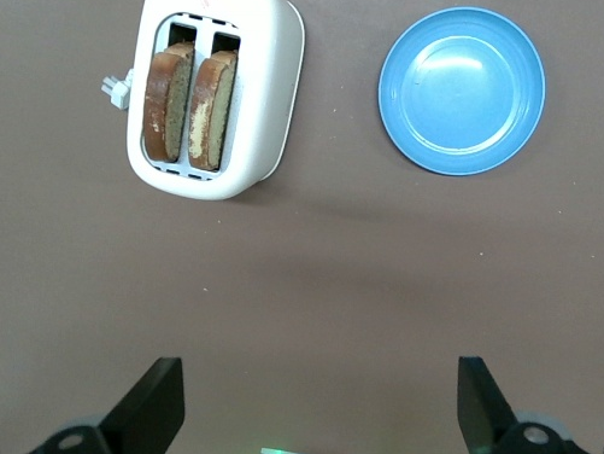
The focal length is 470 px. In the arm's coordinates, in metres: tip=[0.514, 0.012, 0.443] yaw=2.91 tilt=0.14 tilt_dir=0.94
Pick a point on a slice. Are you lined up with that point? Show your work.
Slice: at (169, 70)
Where the gripper would land: (362, 161)
Gap right in the picture ≈ -0.146 m
Gap up in the picture ≈ 0.111 m
Picture right, in the arm's axes = (cos(yaw), sin(yaw)) = (cos(2.91), sin(2.91)) = (-0.973, 0.230)
Picture up, in the arm's axes = (-sin(yaw), cos(yaw)) = (-0.230, -0.973)
Move = gap right * picture right + gap up * picture up = -0.146 * (-0.973, 0.230) + 0.111 * (-0.230, -0.973) = (0.117, -0.142) m
Target = tip + move = (0.514, 0.012) + (0.117, -0.142) = (0.631, -0.130) m
Length of the move = sqrt(0.117^2 + (-0.142)^2) = 0.184 m
Lined up (within 0.02 m)? 0.184 >= 0.02, so no
